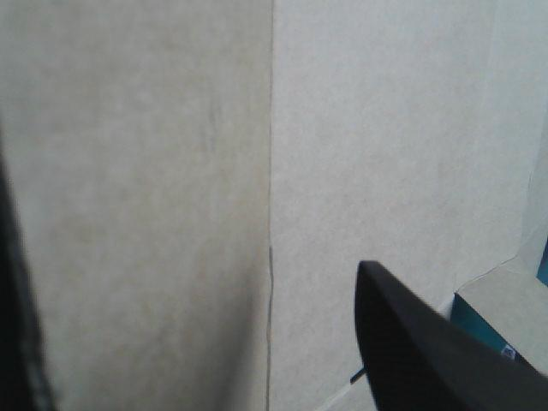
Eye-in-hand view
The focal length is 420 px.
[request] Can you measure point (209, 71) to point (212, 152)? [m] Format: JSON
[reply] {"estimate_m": 0.022}
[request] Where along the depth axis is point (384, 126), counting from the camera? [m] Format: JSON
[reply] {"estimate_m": 0.172}
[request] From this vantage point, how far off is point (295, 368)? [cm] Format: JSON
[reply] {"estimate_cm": 17.4}
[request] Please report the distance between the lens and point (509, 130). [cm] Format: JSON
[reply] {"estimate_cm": 27.1}
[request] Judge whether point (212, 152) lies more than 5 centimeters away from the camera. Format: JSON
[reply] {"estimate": true}
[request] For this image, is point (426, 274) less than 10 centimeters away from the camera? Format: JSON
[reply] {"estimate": false}
